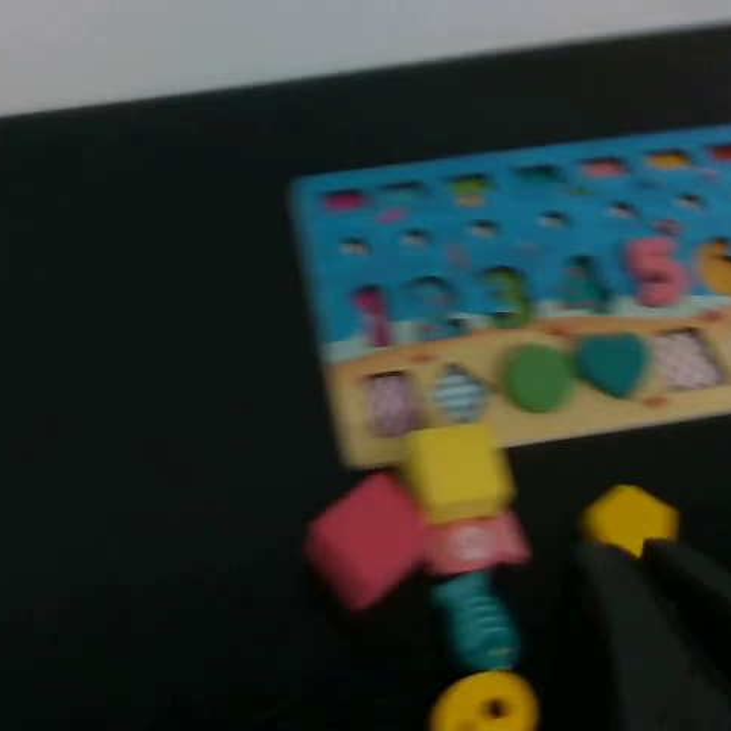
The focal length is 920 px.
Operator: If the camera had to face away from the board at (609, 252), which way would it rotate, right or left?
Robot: left
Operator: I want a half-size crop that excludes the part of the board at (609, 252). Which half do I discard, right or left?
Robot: right
